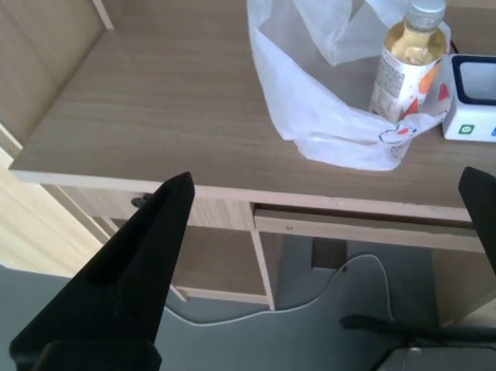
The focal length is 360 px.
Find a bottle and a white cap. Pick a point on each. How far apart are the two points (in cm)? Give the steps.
Bottle: pixel (414, 51), depth ≈ 38.8 cm
White cap: pixel (418, 19), depth ≈ 36.6 cm
Gap across the image ≈ 2.4 cm
Depth gap = 38.8 − 36.6 = 2.2 cm
Total distance = √(gap across the image² + depth gap²) = √(2.4² + 2.2²) = 3.3 cm
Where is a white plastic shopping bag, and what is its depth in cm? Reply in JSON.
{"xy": [317, 37], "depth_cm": 54.5}
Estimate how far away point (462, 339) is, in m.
0.998
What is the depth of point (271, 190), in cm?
44.3
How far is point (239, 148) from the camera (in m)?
0.482
